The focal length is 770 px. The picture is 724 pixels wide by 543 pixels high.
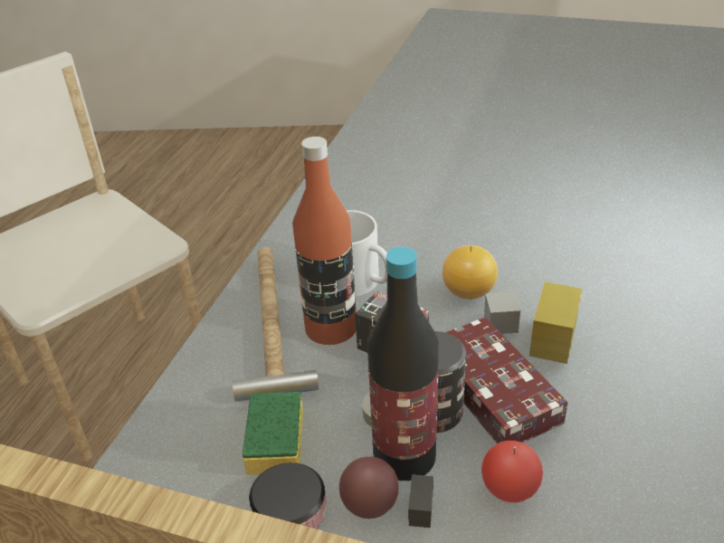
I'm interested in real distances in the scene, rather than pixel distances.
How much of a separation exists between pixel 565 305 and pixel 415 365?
33.4cm

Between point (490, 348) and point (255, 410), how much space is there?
315 mm

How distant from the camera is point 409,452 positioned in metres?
0.872

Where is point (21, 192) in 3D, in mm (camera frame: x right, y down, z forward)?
(-861, -200, 1949)

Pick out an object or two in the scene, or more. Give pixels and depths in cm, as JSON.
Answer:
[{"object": "sponge", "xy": [272, 431], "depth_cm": 92.2}, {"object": "bottle", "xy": [324, 252], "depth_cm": 99.3}, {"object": "can", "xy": [290, 494], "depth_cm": 85.3}, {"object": "ball", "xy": [368, 487], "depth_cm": 82.6}]

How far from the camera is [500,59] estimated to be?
1.857m

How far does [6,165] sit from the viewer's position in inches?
74.53

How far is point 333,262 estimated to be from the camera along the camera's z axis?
1006mm

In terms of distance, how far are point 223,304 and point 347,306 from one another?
220mm

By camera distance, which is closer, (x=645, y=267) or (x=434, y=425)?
(x=434, y=425)

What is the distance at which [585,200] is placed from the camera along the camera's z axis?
1.356 metres

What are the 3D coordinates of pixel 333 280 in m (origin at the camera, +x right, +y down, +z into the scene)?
(-0.038, 0.011, 1.022)

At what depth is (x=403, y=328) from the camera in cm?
77.8

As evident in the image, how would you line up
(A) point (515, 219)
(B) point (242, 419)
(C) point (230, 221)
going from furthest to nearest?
(C) point (230, 221)
(A) point (515, 219)
(B) point (242, 419)

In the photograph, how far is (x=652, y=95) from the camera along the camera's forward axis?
1.668 m

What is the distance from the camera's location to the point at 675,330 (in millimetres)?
1084

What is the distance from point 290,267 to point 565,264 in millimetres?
436

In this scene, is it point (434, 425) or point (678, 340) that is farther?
point (678, 340)
